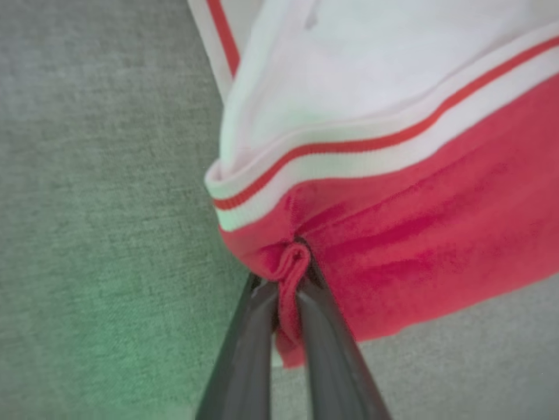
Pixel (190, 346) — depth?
About 104 millimeters
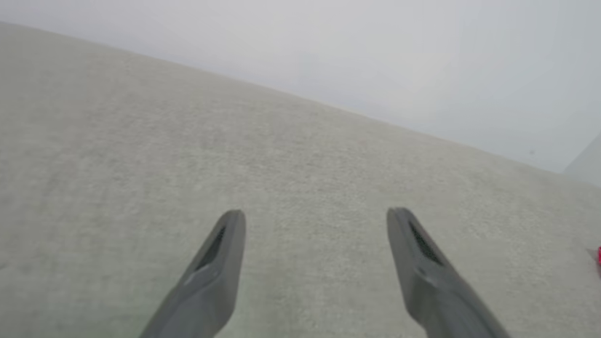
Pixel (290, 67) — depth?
About 517 millimeters
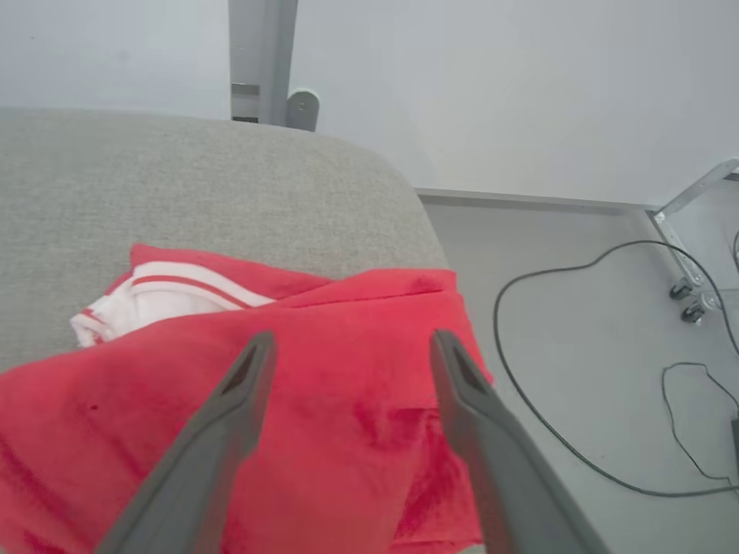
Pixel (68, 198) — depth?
About 244 millimeters
